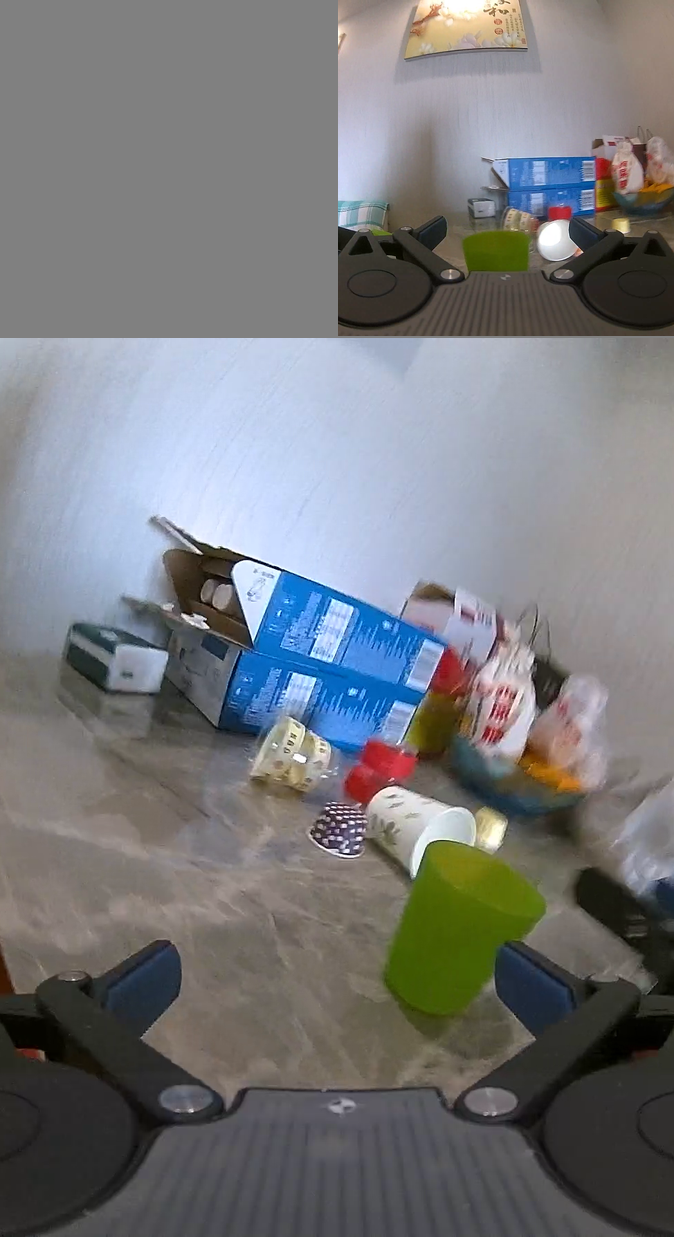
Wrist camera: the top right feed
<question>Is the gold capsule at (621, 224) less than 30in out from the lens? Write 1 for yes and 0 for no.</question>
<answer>1</answer>
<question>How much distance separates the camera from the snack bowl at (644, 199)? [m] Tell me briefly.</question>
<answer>The z-distance from the camera to the snack bowl at (644, 199) is 0.448m.</answer>
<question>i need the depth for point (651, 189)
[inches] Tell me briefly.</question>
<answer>From the lens, point (651, 189) is about 17.3in away.</answer>
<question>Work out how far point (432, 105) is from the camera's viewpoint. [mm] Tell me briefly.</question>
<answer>Point (432, 105) is at a depth of 865mm.</answer>
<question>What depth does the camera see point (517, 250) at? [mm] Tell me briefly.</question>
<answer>Point (517, 250) sits 176mm from the camera.</answer>
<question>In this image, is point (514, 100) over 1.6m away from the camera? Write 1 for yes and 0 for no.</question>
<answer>0</answer>
